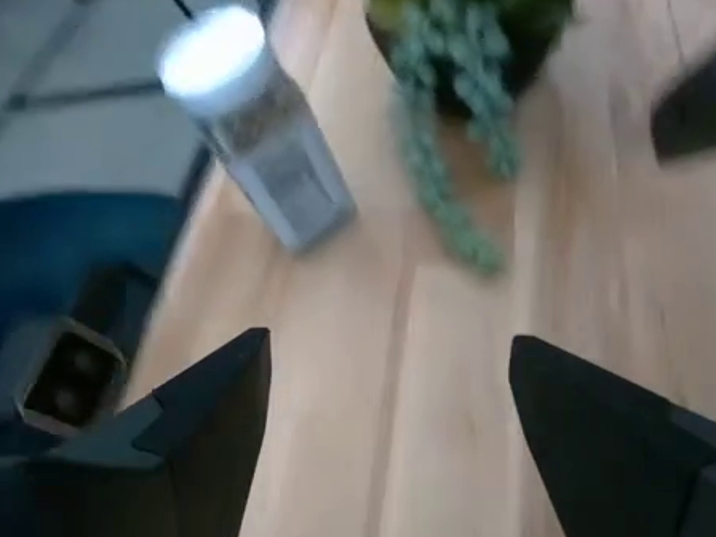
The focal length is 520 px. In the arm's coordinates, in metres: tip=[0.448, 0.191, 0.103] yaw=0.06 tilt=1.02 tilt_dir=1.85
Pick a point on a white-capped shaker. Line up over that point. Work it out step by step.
White-capped shaker: at (251, 127)
Spot straight below the gripper: (470, 473)
Offset right in the picture ≈ -0.055 m
Offset up in the picture ≈ 0.113 m
Picture right, in the arm's axes = (cos(yaw), sin(yaw)) = (cos(0.06), sin(0.06)) = (0.998, 0.060)
Picture up, in the arm's axes = (-sin(yaw), cos(yaw)) = (-0.060, 0.998)
Move = offset right · picture right + offset up · picture up = -0.055 · (0.998, 0.060) + 0.113 · (-0.060, 0.998) = (-0.062, 0.109) m
Target = tip + move = (0.448, 0.191) + (-0.062, 0.109) = (0.386, 0.300) m
Length of the move = √((-0.062)² + 0.109²) = 0.125 m
Lined up to begin with (within 0.02 m)? 0.125 ≥ 0.02, so no
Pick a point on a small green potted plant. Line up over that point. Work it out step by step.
Small green potted plant: at (462, 71)
Spot straight below the gripper: (470, 473)
Offset right in the picture ≈ 0.027 m
Offset up in the picture ≈ 0.152 m
Picture right, in the arm's axes = (cos(yaw), sin(yaw)) = (cos(0.06), sin(0.06)) = (0.998, 0.060)
Picture up, in the arm's axes = (-sin(yaw), cos(yaw)) = (-0.060, 0.998)
Move = offset right · picture right + offset up · picture up = 0.027 · (0.998, 0.060) + 0.152 · (-0.060, 0.998) = (0.018, 0.153) m
Target = tip + move = (0.448, 0.191) + (0.018, 0.153) = (0.466, 0.344) m
Length of the move = √(0.018² + 0.153²) = 0.154 m
Lined up to begin with (within 0.02 m)? 0.154 ≥ 0.02, so no
